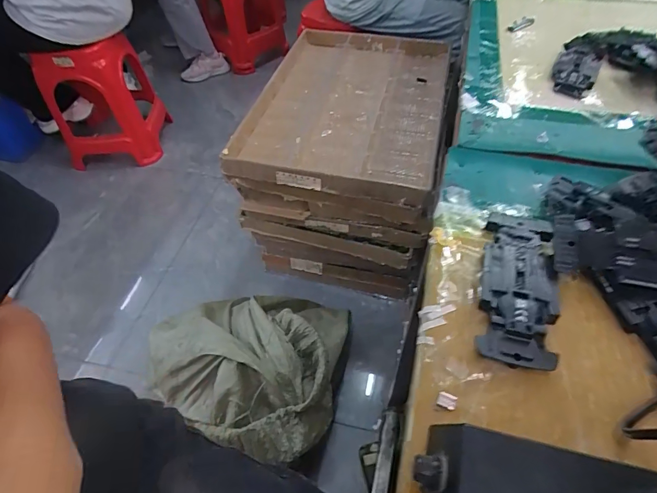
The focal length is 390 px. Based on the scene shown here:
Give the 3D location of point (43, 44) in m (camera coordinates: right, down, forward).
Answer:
(-0.878, -0.624, 1.215)

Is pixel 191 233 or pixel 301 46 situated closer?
pixel 301 46

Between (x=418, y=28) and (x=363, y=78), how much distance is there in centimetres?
35.4

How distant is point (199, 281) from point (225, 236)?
0.17 meters

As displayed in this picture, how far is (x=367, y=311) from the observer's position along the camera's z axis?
1.24m

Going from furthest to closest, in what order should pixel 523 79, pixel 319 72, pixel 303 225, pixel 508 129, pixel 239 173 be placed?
1. pixel 319 72
2. pixel 303 225
3. pixel 239 173
4. pixel 523 79
5. pixel 508 129

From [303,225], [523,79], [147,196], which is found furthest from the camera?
[147,196]

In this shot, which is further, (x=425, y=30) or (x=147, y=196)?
(x=147, y=196)

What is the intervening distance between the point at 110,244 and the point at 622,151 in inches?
56.54

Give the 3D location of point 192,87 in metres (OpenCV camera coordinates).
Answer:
(-0.633, -0.741, 1.843)

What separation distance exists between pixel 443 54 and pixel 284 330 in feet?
2.93

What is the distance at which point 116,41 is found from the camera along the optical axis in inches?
49.55

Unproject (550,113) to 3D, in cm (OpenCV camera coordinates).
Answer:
(23.3, -13.9, 41.4)

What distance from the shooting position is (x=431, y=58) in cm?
119.6

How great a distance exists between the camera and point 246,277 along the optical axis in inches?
50.51

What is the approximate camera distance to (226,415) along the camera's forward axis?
71.2cm

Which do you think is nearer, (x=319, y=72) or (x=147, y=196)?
(x=319, y=72)

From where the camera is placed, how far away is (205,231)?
54.20 inches

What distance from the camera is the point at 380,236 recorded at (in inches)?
37.33

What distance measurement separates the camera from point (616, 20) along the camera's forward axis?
0.54 meters

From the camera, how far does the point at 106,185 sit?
4.975 feet

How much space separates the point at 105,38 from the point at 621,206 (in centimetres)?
146.7

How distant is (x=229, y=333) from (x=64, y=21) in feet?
3.54
